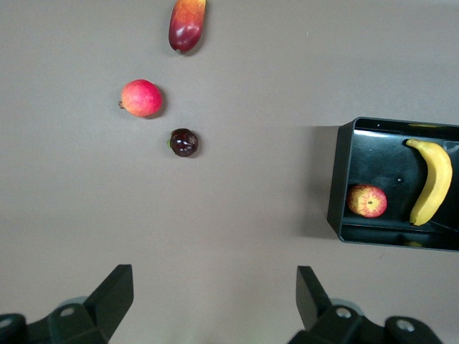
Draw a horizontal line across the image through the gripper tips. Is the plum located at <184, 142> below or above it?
above
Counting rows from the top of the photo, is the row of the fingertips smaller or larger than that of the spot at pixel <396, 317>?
smaller
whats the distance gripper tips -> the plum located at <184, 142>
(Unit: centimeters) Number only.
43.5
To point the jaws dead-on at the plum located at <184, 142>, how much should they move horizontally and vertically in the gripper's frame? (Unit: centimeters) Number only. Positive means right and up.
[-8.7, 9.3]
